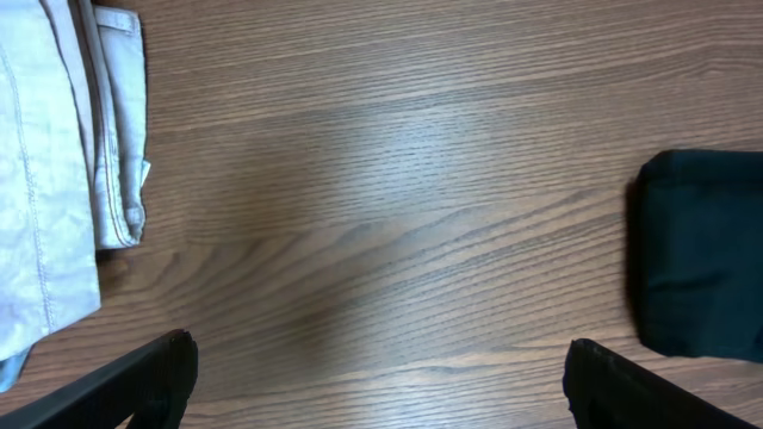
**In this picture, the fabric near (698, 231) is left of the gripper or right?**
Right.

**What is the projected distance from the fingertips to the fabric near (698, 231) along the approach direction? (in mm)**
About 198mm.

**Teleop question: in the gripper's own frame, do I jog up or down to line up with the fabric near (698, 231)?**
Down.

